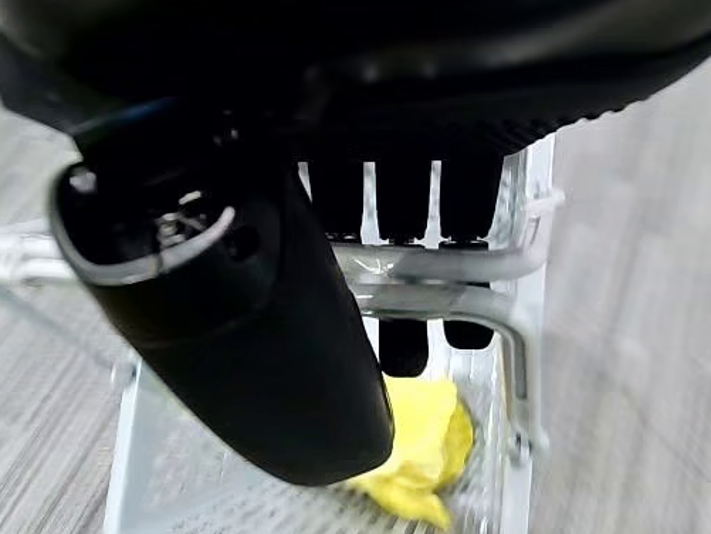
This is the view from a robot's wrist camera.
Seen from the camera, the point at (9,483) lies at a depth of 0.662 m.
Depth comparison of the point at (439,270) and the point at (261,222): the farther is the point at (439,270).
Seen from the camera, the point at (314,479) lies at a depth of 0.090 m.
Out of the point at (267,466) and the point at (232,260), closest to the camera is the point at (232,260).
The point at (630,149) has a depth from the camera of 0.741 m.
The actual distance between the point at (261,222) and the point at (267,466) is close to 0.054 m.
